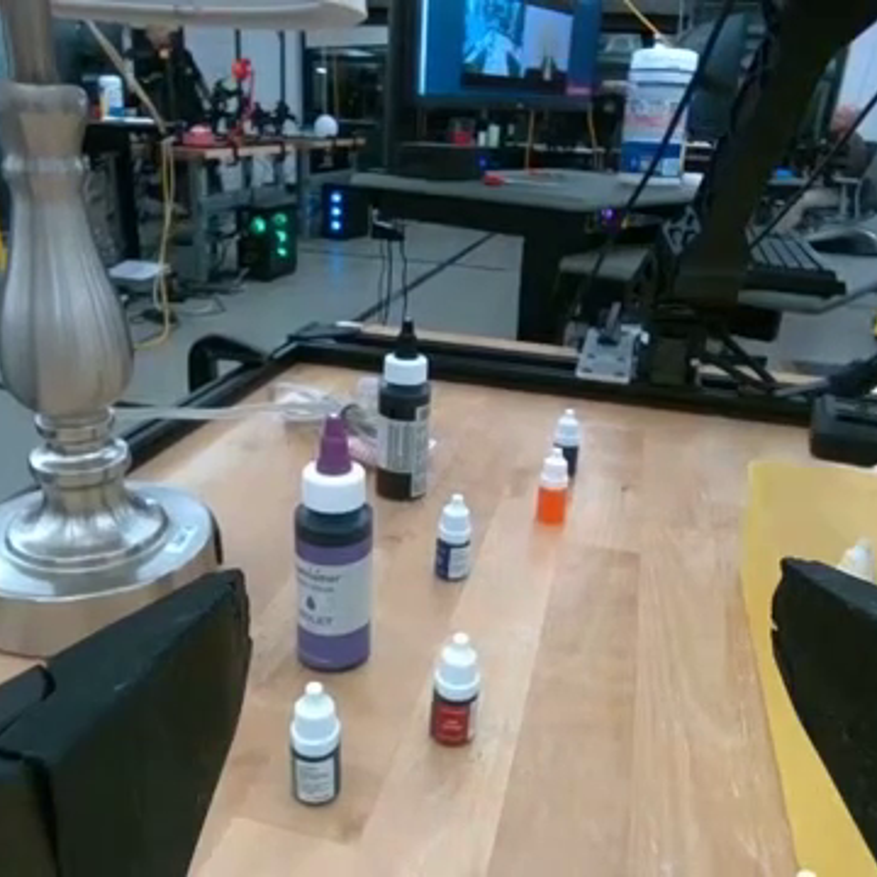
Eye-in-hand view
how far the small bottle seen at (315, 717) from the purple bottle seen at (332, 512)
Approximately 8.5 cm.
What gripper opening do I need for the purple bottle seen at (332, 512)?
Around 3.2 cm, I'd say.
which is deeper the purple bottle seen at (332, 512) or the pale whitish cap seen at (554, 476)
The pale whitish cap, I'd say.
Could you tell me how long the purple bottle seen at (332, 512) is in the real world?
It comes to about 11.6 cm.
